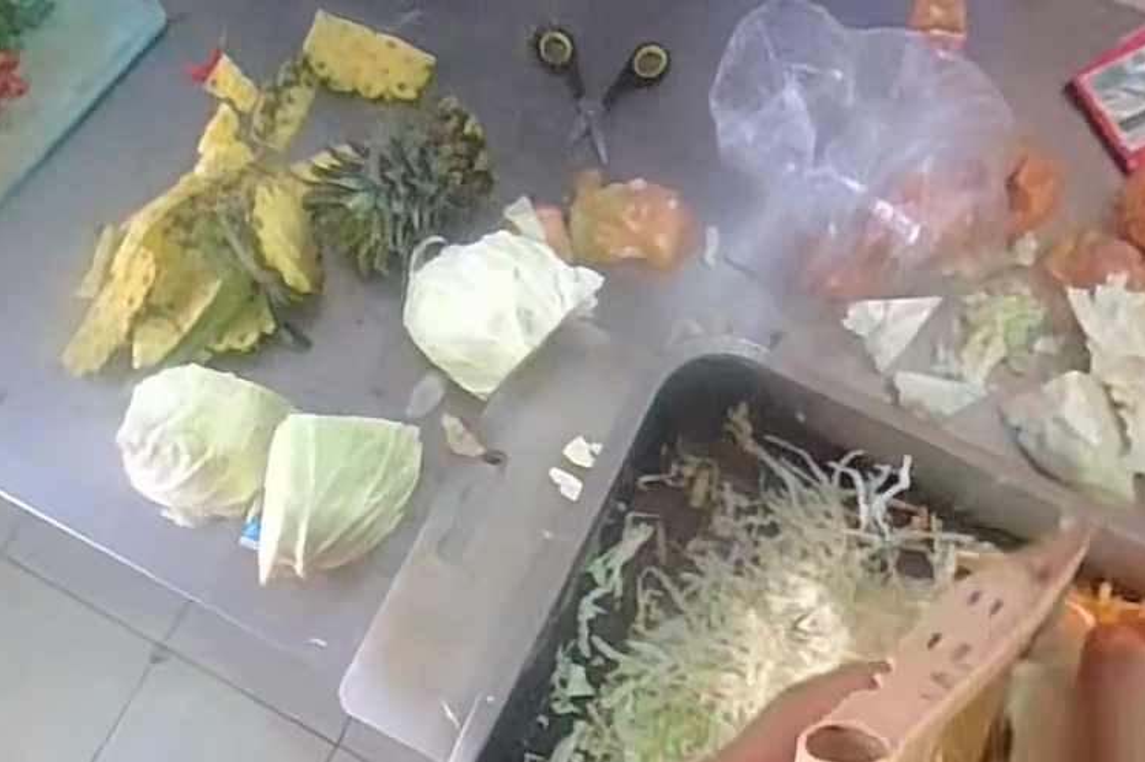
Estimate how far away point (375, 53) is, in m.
0.676
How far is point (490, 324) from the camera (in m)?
0.554
